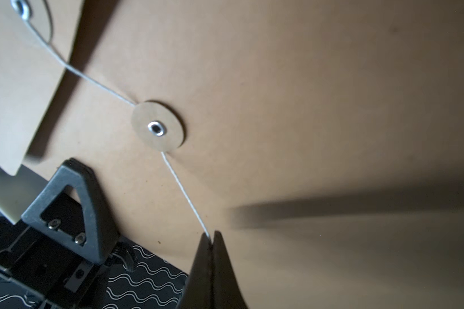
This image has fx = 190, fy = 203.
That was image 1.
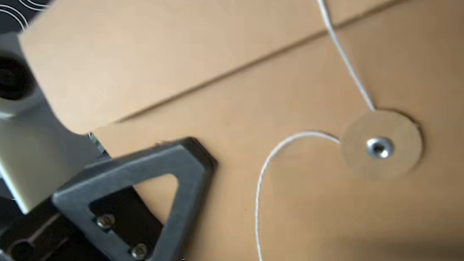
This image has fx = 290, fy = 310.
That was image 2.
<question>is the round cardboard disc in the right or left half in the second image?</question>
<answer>right</answer>
